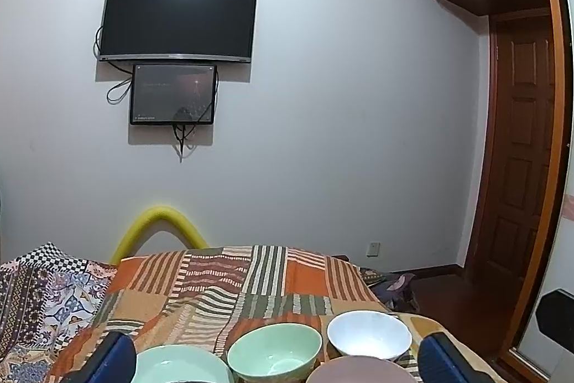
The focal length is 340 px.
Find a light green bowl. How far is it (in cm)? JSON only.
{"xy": [275, 357], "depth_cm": 53.1}
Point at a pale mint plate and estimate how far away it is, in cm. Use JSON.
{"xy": [173, 362], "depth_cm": 52.0}
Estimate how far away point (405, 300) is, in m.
1.784
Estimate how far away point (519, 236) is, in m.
1.811
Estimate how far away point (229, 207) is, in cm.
173.7
